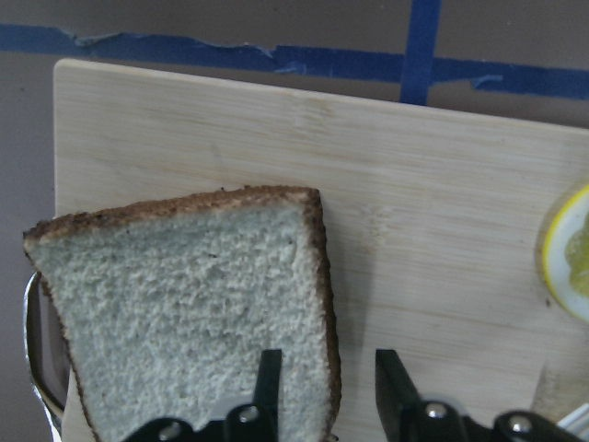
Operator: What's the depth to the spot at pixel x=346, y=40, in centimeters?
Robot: 15 cm.
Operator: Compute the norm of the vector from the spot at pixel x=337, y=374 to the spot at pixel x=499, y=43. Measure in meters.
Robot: 0.13 m.
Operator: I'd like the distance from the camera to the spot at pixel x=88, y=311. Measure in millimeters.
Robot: 159 mm.
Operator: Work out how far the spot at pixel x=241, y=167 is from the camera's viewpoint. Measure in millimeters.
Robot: 155 mm.
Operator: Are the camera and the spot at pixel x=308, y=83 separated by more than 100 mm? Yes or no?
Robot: Yes.
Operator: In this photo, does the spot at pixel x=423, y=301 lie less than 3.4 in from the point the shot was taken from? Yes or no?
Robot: No.
